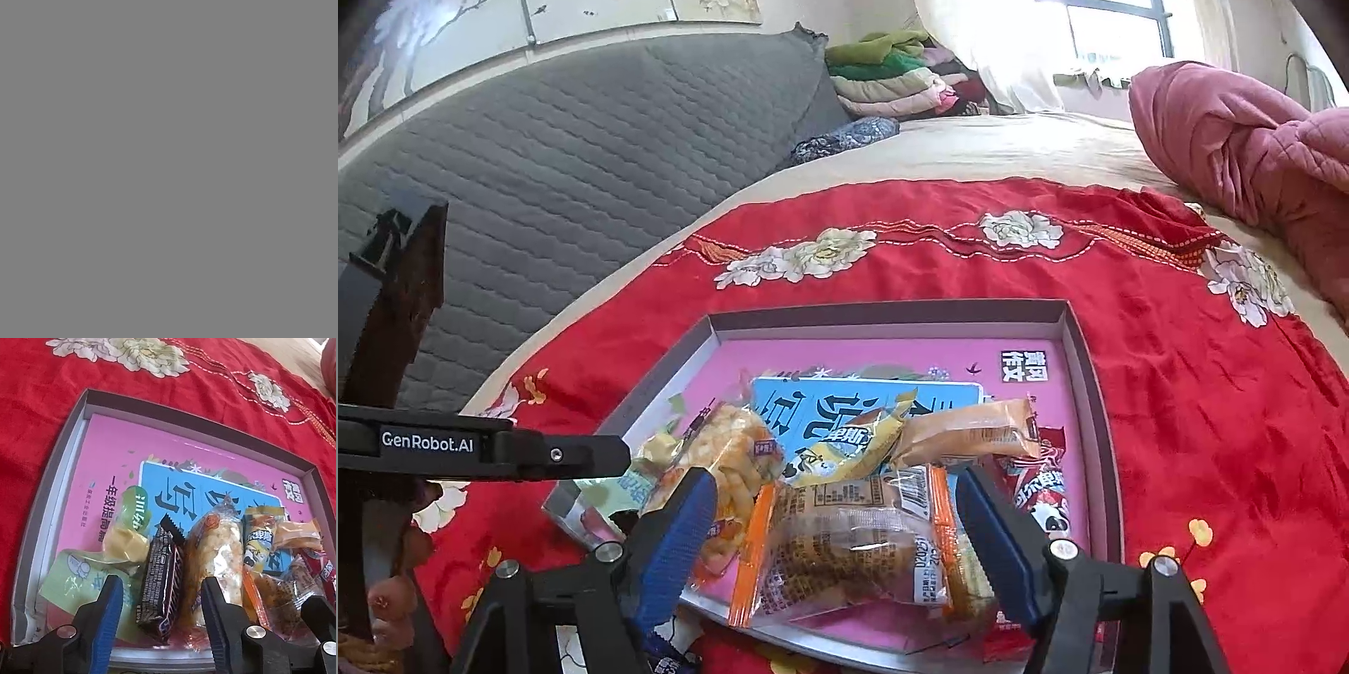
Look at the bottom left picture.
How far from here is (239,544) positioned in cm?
16.6

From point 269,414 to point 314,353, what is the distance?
3.059 feet

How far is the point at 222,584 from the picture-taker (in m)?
0.15

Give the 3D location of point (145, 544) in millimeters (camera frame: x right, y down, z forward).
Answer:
(-14, 25, 164)

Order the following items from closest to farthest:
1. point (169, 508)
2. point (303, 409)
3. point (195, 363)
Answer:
1. point (169, 508)
2. point (195, 363)
3. point (303, 409)

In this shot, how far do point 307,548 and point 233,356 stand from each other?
0.38 m

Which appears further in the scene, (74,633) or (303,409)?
(303,409)

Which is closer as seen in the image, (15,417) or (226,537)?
(226,537)

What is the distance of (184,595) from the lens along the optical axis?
0.520 feet

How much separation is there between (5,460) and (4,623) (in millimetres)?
122

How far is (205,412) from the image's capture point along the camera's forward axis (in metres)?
0.31

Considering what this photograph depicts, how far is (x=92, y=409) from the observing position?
0.24 m

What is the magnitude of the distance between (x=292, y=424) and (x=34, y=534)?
0.41 m

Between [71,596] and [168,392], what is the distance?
26.2 centimetres

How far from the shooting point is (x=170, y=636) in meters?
0.16

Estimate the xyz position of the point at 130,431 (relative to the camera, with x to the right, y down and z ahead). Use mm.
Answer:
(-38, -75, 247)

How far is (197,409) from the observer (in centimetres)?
30.3

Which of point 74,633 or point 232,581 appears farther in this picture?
point 232,581

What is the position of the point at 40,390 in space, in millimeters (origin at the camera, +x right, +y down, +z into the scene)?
(-131, -122, 224)

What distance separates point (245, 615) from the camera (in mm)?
91

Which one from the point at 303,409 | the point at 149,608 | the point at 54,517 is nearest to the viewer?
the point at 149,608

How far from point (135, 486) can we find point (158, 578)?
0.295 ft

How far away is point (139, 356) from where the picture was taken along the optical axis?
12.46 inches
